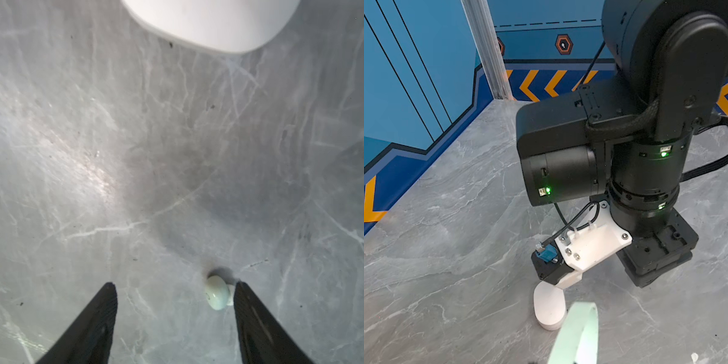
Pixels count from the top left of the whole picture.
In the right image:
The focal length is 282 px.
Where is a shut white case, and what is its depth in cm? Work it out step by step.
Location: (549, 306)
Edges: (533, 307), (566, 304)
Apparent size = √((566 - 533)² + (307 - 304)²) = 33 px
Real size ≈ 4.2 cm
Depth = focal length · real size / apparent size = 282 · 4.2 / 33 = 35.9 cm
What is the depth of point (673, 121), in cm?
16.6
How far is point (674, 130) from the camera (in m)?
0.171
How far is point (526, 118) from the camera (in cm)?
19.4
